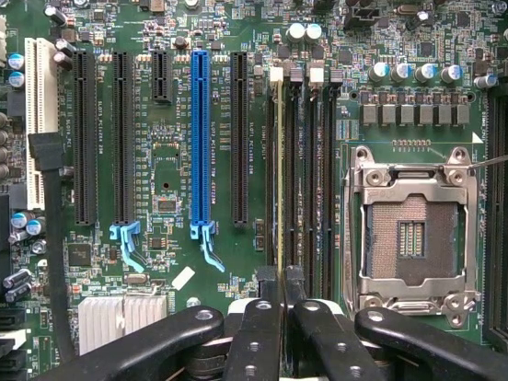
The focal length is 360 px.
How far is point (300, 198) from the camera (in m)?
0.198
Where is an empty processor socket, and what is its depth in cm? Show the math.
Pixel: (409, 234)
Endpoints: (352, 236), (476, 236)
Size in the image = 476 - 352 = 124 px
Physical size ≈ 7.2 cm
Depth = focal length * physical size / size in the image = 360 * 7.2 / 124 = 20.9 cm
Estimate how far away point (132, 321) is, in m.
0.191
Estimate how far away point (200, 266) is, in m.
0.199
